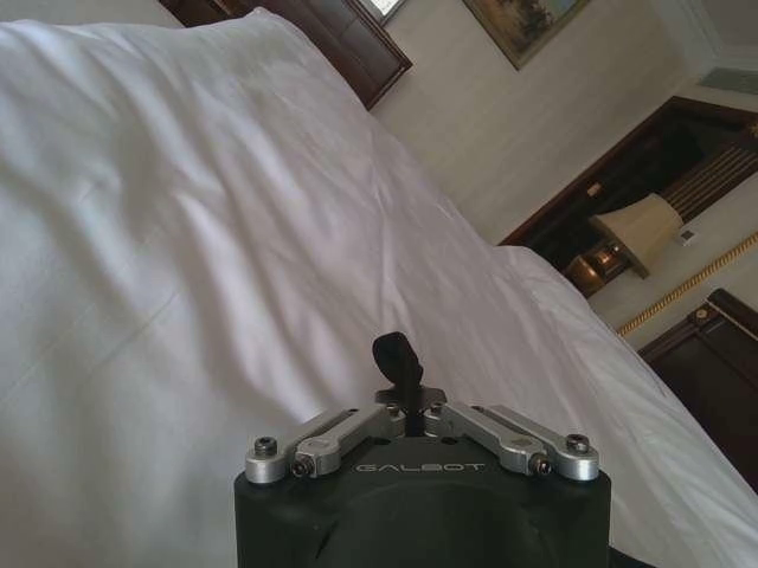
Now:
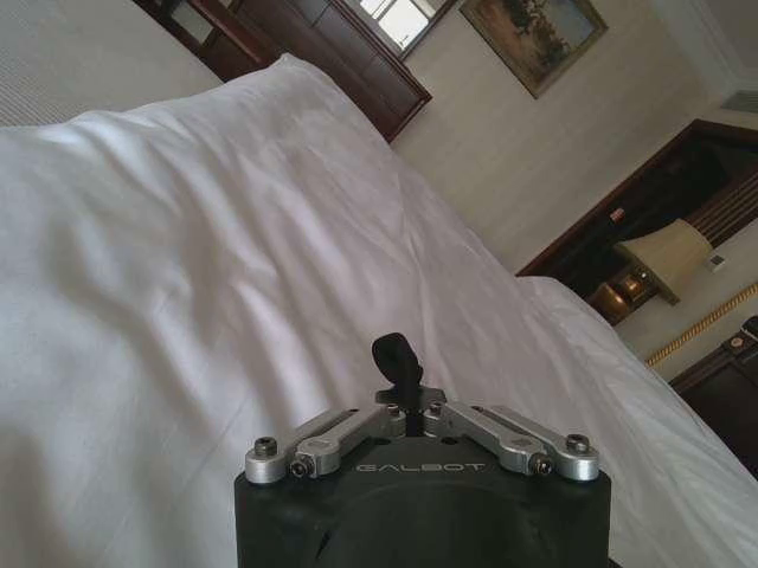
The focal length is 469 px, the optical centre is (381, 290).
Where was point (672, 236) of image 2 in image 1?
[645, 209]
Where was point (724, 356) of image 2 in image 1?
[689, 327]
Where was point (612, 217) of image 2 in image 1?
[590, 191]
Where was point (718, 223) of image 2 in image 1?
[690, 198]
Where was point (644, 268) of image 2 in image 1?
[618, 241]
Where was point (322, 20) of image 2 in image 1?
out of view
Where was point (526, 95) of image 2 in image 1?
[508, 66]
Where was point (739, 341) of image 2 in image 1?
[704, 313]
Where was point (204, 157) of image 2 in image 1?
[151, 74]
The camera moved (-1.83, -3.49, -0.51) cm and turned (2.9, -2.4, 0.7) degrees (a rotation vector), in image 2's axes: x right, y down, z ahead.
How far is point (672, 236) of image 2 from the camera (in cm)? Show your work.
In image 1: (645, 209)
Lens distortion: small
Without the rotation = (645, 209) rotated by (-2.9, 2.4, -0.7) degrees = (668, 228)
Shift in y = 228 - 236 = -8 px, too small to triangulate
Depth: about 233.8 cm
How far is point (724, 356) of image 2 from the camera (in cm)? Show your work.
In image 1: (689, 327)
Lens distortion: small
Without the rotation = (689, 327) rotated by (-2.9, 2.4, -0.7) degrees = (720, 348)
Shift in y = 348 - 356 = -8 px, too small to triangulate
Depth: about 204.1 cm
